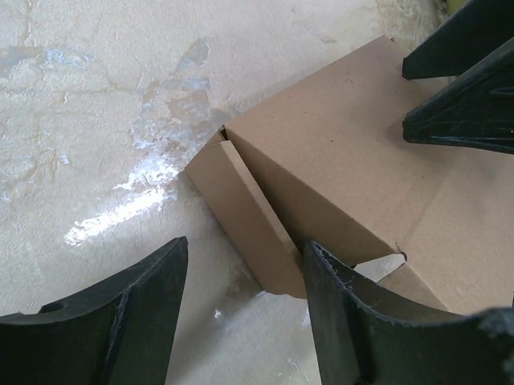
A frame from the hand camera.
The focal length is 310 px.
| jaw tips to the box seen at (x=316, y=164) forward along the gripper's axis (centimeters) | 2 |
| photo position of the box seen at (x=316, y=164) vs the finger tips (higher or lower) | higher |
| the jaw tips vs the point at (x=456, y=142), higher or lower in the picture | lower |
